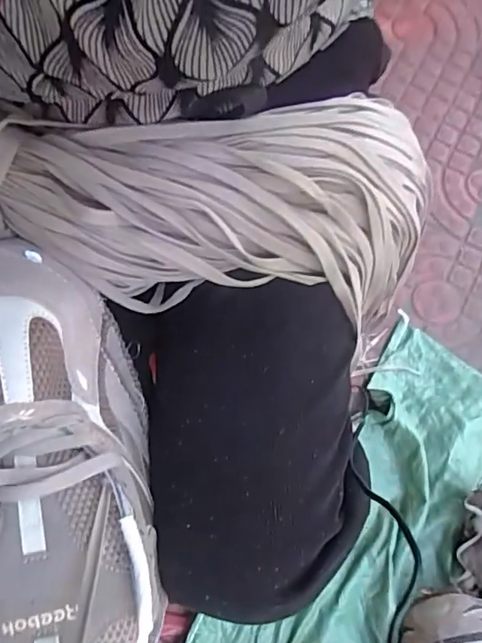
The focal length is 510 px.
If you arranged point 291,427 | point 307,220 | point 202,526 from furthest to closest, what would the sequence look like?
1. point 307,220
2. point 291,427
3. point 202,526

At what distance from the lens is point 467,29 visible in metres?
1.099

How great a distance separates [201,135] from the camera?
0.305 metres

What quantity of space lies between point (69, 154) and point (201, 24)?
0.394 ft

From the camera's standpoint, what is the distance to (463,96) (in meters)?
1.039

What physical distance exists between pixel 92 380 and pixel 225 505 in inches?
4.24

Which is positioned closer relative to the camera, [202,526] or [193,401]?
[202,526]

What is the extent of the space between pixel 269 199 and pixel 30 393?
6.63 inches

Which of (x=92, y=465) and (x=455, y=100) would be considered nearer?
(x=92, y=465)

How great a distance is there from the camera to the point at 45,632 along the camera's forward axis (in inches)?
8.17

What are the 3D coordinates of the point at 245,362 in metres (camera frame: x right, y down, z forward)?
(0.002, 0.024, 0.293)

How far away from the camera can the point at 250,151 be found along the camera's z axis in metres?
0.304

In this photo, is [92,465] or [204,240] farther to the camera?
[204,240]

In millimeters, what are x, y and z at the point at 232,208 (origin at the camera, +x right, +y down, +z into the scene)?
(-5, -60, 299)

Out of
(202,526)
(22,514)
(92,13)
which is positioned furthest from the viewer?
(202,526)

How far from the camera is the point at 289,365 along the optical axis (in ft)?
0.965

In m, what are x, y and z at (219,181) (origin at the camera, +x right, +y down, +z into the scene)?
(-0.013, -0.075, 0.300)

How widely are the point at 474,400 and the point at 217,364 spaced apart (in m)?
0.612

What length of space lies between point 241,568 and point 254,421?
7.7 cm

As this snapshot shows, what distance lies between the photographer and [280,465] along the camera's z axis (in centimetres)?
26.6

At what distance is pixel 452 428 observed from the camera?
0.744 metres

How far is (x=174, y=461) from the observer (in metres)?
0.275

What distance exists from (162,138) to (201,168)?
0.092 ft
